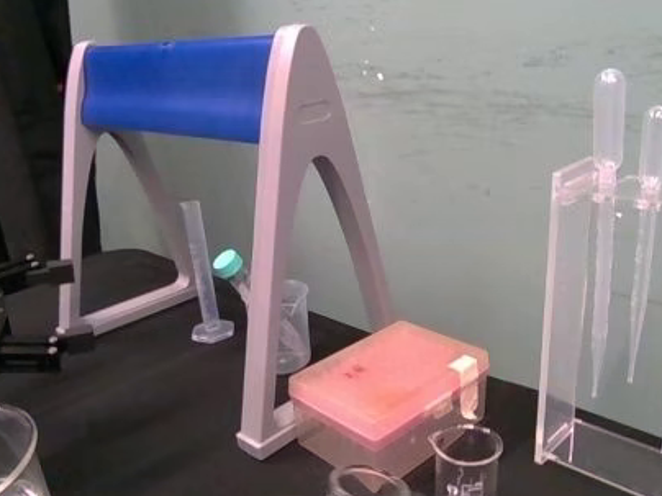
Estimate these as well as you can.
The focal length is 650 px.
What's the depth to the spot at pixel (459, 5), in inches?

29.0 in

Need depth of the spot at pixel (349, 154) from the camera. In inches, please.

17.5 in

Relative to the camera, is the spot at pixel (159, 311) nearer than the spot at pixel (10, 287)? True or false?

false

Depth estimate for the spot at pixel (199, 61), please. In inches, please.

18.3 in

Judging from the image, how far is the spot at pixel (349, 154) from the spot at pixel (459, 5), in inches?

14.9 in

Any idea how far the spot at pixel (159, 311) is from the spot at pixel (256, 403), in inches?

11.3 in

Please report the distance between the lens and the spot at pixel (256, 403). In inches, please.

17.0 in

